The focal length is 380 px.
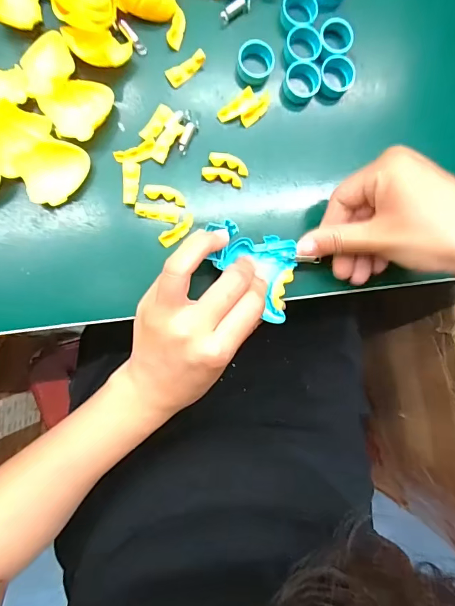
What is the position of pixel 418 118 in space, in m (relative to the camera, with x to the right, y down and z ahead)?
(0.226, -0.219, 0.451)

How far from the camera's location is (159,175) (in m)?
0.27

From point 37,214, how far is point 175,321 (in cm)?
12.8

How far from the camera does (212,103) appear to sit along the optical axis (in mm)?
277

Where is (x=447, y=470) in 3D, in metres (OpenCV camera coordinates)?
(0.282, 0.215, 0.487)

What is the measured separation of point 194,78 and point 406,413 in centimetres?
50.8

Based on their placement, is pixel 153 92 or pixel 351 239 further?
pixel 153 92

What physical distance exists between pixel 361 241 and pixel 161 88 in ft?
0.59

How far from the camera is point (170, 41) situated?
26.7cm

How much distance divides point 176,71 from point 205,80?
2.2 centimetres

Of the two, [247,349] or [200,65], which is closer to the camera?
[200,65]

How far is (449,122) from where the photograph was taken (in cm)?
43.6

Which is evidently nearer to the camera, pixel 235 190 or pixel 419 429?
pixel 235 190

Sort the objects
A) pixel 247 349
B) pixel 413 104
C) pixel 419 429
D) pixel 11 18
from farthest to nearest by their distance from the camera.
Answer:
pixel 419 429 → pixel 413 104 → pixel 247 349 → pixel 11 18

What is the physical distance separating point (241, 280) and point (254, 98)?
0.461 feet

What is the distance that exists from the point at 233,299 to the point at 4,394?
0.54 m

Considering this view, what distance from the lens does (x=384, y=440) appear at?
0.64 metres

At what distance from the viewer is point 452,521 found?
52.1 cm

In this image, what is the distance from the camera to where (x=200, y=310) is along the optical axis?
0.23 metres

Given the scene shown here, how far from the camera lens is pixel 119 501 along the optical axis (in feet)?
1.11

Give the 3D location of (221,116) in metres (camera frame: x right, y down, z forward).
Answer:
(-0.004, -0.135, 0.275)

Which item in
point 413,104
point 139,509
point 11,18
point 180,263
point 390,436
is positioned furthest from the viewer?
point 390,436

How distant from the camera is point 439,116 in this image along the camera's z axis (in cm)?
43.8
